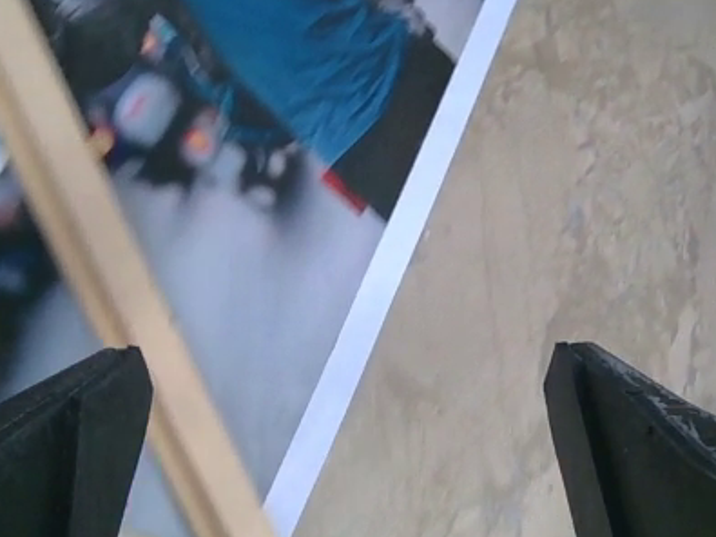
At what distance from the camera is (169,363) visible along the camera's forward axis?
0.835ft

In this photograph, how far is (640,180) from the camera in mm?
422

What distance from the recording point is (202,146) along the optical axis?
28.7 cm

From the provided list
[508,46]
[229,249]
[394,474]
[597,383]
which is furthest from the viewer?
[508,46]

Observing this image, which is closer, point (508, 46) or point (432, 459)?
point (432, 459)

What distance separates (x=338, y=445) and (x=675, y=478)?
0.749 ft

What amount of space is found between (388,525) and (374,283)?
9.7 centimetres

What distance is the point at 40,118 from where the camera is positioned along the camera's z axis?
0.789ft

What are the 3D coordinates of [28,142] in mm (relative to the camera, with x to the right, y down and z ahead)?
(-102, -39, 244)

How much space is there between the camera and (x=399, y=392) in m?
0.327

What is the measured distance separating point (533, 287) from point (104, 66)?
215 millimetres

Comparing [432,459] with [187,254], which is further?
[432,459]

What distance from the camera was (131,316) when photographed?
0.821ft

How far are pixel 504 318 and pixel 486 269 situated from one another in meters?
0.024

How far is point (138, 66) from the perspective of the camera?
0.911 ft

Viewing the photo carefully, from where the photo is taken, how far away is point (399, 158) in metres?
0.334

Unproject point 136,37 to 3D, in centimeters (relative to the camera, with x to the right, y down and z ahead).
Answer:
(-7.9, -8.3, 27.8)

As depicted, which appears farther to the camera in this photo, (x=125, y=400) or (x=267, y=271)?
(x=267, y=271)

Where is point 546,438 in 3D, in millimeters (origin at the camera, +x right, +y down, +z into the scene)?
(89, 80, 367)

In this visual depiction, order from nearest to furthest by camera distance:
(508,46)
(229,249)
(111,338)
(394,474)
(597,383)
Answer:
(597,383) → (111,338) → (229,249) → (394,474) → (508,46)

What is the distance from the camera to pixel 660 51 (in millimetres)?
443

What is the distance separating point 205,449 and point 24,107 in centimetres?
12.1

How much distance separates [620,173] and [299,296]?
208mm
